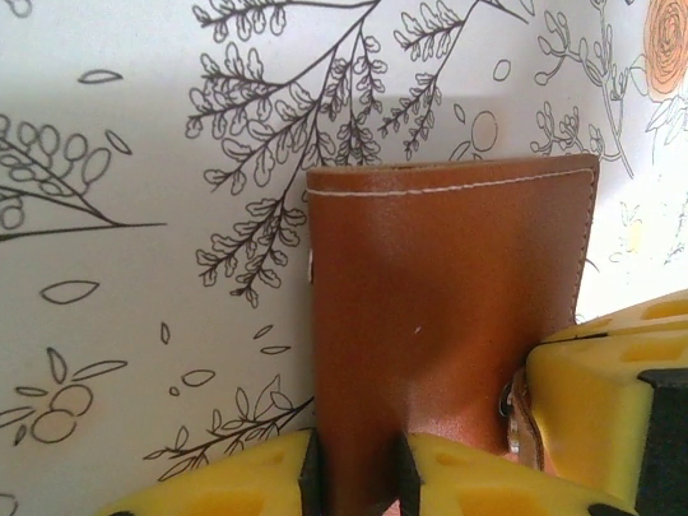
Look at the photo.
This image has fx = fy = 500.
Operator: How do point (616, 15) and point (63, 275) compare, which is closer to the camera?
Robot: point (63, 275)
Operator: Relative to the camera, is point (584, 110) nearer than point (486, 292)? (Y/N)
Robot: N
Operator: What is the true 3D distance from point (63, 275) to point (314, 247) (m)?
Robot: 0.035
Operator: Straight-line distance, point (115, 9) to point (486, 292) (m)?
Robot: 0.073
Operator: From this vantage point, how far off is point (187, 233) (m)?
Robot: 0.073
